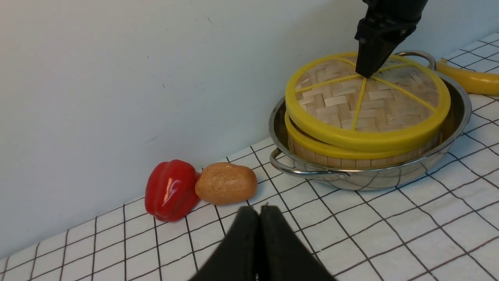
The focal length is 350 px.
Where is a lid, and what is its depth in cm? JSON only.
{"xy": [380, 113], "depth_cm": 46.8}
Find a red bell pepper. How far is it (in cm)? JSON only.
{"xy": [170, 200], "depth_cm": 51.4}
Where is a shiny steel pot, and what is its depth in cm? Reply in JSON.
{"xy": [383, 176], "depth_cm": 44.2}
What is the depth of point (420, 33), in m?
0.69
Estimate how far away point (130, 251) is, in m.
0.51
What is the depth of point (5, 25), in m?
0.42
